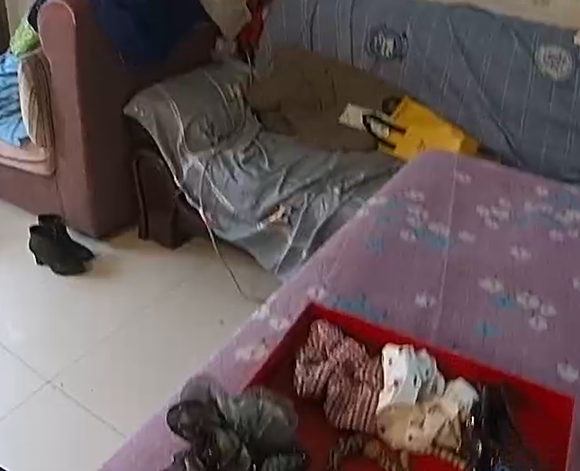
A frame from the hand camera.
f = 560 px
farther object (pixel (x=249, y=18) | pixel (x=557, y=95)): pixel (x=249, y=18)
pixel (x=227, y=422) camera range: 1 foot
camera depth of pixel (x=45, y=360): 5 feet
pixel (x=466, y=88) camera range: 6 feet
